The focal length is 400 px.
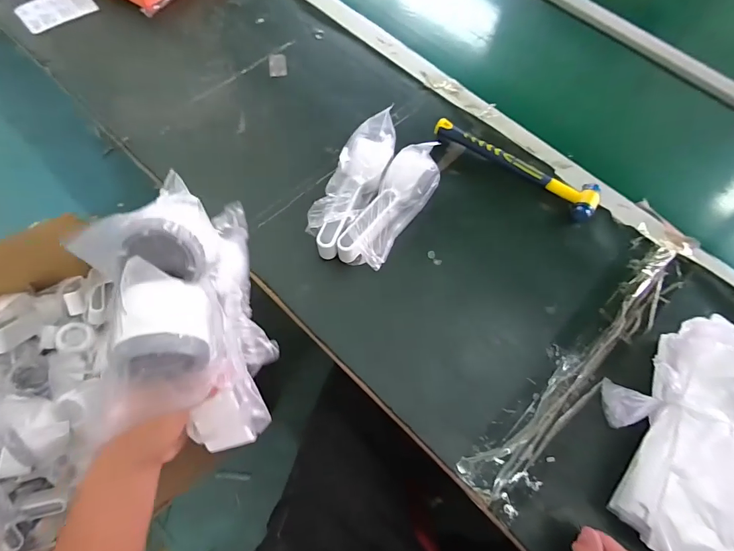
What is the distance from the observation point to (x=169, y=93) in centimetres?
61.7

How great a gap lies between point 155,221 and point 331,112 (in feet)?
1.348

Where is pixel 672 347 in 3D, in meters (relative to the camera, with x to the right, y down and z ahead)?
(0.337, 0.079, 0.442)

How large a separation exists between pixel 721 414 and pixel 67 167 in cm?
201.1

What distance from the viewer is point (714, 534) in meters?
0.358

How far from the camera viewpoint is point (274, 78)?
63.0cm

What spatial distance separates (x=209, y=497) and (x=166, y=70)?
3.319 feet

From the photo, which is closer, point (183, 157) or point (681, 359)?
point (681, 359)

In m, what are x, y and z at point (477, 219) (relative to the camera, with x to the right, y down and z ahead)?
(0.150, -0.076, 0.541)

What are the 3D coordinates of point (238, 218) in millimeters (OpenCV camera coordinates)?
(-117, -52, 365)

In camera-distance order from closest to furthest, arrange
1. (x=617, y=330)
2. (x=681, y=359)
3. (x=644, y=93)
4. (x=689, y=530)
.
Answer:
(x=689, y=530) < (x=681, y=359) < (x=617, y=330) < (x=644, y=93)

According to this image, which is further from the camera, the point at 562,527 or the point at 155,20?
the point at 155,20

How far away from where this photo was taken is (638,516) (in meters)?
0.377

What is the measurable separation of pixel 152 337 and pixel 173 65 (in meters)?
0.575

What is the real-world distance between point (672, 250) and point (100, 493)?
2.213 feet

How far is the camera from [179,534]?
1019 mm

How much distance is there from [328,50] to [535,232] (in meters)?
0.440

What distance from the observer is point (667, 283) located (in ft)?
1.635

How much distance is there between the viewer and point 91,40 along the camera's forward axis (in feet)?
2.084

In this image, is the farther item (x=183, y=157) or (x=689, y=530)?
(x=183, y=157)

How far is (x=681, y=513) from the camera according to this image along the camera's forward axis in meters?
0.368

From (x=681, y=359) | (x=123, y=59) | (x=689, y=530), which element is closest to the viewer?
(x=689, y=530)

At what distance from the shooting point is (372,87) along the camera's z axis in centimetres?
62.1
